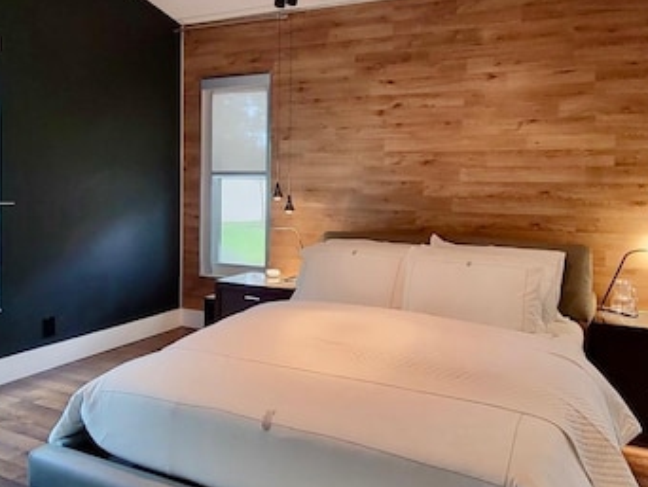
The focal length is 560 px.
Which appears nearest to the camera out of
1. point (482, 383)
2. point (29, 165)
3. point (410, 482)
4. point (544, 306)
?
point (410, 482)

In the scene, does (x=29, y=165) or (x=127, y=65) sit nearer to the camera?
(x=29, y=165)

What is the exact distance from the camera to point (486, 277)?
9.94 feet

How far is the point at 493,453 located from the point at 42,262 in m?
3.28

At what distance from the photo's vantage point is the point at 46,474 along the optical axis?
6.87ft

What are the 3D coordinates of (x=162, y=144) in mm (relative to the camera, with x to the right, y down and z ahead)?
(-1386, -852, 4699)

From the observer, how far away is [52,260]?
386cm

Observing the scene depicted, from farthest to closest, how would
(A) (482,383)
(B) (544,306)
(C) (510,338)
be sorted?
(B) (544,306), (C) (510,338), (A) (482,383)

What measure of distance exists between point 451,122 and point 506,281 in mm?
1390

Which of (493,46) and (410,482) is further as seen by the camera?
(493,46)

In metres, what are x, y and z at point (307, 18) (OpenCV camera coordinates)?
(-0.13, -1.77, 4.26)

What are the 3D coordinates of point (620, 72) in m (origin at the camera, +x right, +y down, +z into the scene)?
(1.81, -1.05, 3.43)

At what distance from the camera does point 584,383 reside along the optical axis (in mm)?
2231

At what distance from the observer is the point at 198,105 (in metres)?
4.79

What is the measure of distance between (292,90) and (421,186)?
1.29 m

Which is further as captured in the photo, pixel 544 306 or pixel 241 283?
pixel 241 283

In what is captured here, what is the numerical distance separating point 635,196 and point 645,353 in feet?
3.18

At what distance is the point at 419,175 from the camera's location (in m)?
4.05

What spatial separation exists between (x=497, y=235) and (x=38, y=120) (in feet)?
10.4

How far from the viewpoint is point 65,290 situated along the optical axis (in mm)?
3980

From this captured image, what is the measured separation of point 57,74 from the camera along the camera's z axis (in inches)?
148

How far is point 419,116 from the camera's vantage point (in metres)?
3.99

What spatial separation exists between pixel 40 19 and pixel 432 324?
3175mm
